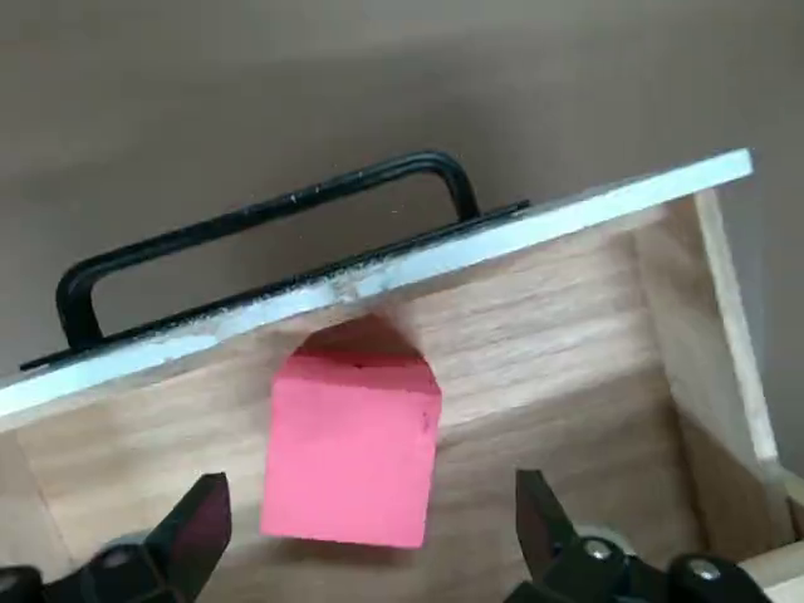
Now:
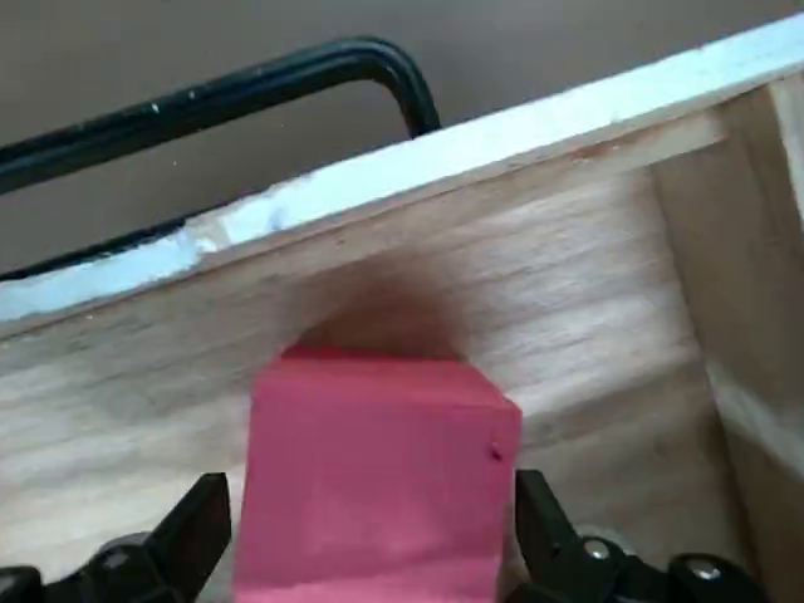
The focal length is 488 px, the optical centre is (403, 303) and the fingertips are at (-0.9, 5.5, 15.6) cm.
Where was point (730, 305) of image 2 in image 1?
[678, 326]
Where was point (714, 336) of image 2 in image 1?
[669, 348]
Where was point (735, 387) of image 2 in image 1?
[685, 385]
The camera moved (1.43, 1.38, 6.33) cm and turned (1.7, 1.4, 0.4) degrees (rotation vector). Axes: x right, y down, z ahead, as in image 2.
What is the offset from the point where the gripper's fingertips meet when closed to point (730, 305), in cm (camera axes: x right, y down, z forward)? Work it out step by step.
Match in image 1: (678, 326)
Lens distortion: small
Corrected for the turn = (678, 326) rotated by (-1.7, -1.4, -0.4) degrees = (663, 338)
Shift in x = 663 - 730 = -67 px
Pixels from centre = 663 - 403 = 260 px
Depth = (focal length × move right - pixels from centre × move ahead) / shift = (488 × 1.43 - 260 × 6.33) / (-67) = (697.84 - 1645.8) / (-67) = -947.96 / (-67) = 14.1 cm
Right of the camera = (x - centre x) × depth / focal length = (730 - 403) × 14.1 / 488 = 9.4 cm
Down from the camera = (y - centre y) × depth / focal length = (305 - 303) × 14.1 / 488 = 0.1 cm
Offset = (right, down, depth) - fingertips = (9.4, 0.1, 14.1) - (-0.9, 5.5, 15.6) = (10.3, -5.4, -1.5) cm
Between the fingers? no
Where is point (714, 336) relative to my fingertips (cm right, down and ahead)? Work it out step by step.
Match in image 1: (669, 348)
Lens distortion: small
Corrected for the turn = (669, 348) rotated by (-1.7, -1.4, -0.4) degrees = (655, 360)
Shift in x = 655 - 714 = -59 px
Pixels from centre = 655 - 403 = 252 px
Depth = (focal length × move right - pixels from centre × move ahead) / shift = (488 × 1.43 - 252 × 6.33) / (-59) = (697.84 - 1595.16) / (-59) = -897.32 / (-59) = 15.2 cm
Right of the camera = (x - centre x) × depth / focal length = (714 - 403) × 15.2 / 488 = 9.7 cm
Down from the camera = (y - centre y) × depth / focal length = (336 - 303) × 15.2 / 488 = 1.0 cm
Offset = (right, down, depth) - fingertips = (9.7, 1.0, 15.2) - (-0.9, 5.5, 15.6) = (10.6, -4.5, -0.4) cm
Between the fingers? no
